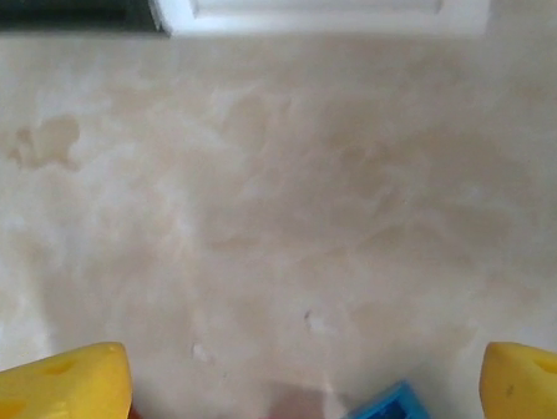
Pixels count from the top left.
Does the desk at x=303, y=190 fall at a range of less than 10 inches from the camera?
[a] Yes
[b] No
[a] Yes
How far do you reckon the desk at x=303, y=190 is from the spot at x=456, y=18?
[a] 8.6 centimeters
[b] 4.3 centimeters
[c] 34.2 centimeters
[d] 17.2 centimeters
[a] 8.6 centimeters
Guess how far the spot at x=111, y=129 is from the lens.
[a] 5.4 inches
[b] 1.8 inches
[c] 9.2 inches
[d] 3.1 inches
[c] 9.2 inches
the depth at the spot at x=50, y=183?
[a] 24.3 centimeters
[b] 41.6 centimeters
[a] 24.3 centimeters
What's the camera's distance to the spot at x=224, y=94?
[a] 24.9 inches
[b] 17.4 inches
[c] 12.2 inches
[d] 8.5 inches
[d] 8.5 inches
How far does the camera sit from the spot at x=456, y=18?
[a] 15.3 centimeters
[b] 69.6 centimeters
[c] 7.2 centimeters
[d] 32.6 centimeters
[a] 15.3 centimeters
